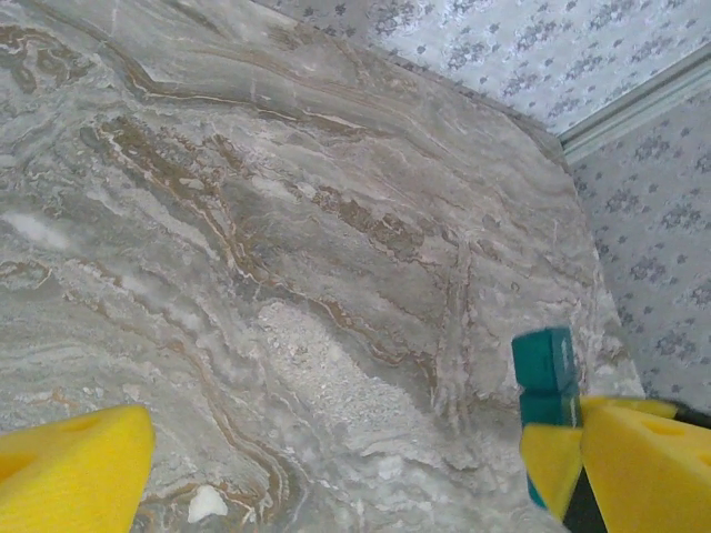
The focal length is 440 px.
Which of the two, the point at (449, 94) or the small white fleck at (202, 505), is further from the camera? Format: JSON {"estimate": "point at (449, 94)"}
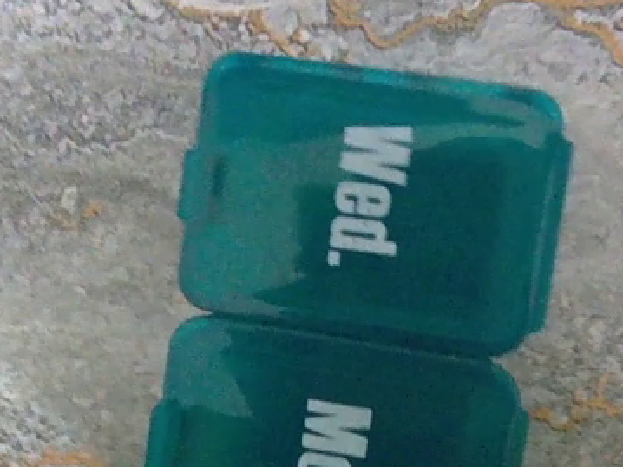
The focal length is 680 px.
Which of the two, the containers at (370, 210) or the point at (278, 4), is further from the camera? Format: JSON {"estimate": "point at (278, 4)"}
